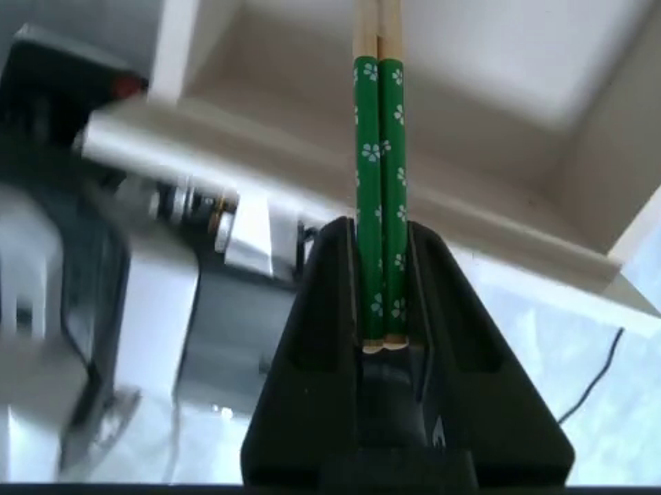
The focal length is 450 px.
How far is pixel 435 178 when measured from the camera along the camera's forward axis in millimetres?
400

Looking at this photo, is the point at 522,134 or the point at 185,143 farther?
the point at 522,134

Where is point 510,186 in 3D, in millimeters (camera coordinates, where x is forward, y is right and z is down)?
(439, 178, -61)

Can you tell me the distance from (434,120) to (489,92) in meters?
0.056

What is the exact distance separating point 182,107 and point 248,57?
0.127 metres

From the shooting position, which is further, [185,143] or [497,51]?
[497,51]

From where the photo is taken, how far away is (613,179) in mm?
350

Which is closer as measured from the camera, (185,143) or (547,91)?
(185,143)

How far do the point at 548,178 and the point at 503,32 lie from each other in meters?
0.147

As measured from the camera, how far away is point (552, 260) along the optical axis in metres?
0.328

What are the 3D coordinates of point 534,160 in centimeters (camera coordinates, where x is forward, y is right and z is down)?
(44.3, 20.5, -8.8)

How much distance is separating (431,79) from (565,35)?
122 millimetres

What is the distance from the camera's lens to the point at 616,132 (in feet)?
1.188

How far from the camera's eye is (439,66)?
1.344 ft

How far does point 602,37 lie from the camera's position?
0.383 m

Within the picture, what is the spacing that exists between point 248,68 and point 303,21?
64 mm

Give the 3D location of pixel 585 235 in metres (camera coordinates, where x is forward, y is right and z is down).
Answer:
(0.363, 0.211, -0.010)

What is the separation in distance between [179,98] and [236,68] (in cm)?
11.9

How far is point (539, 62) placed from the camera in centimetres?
40.4

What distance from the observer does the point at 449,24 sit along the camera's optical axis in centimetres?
39.3

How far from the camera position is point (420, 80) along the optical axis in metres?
0.417
